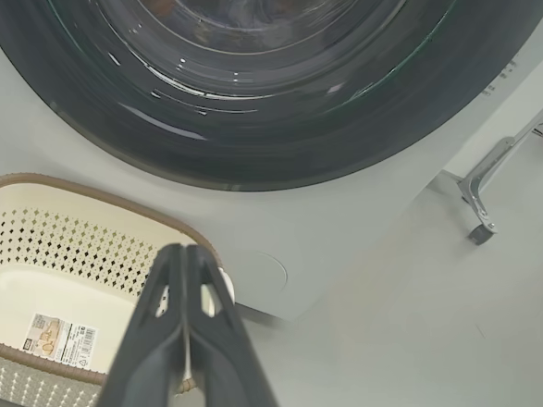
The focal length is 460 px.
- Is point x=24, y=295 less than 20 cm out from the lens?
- no
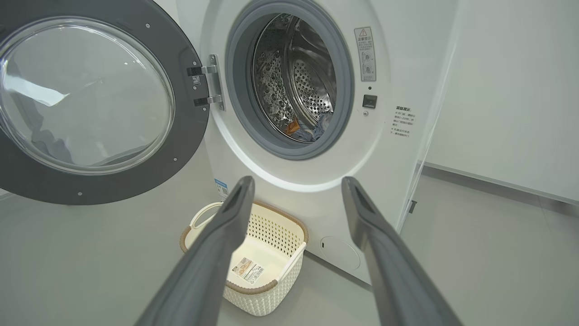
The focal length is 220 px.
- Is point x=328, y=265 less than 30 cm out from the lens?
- no
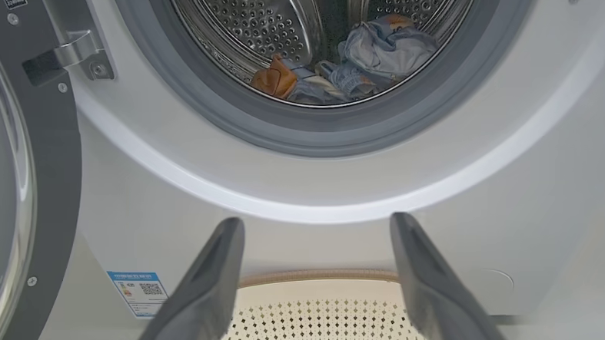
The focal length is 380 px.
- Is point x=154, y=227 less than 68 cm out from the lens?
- yes
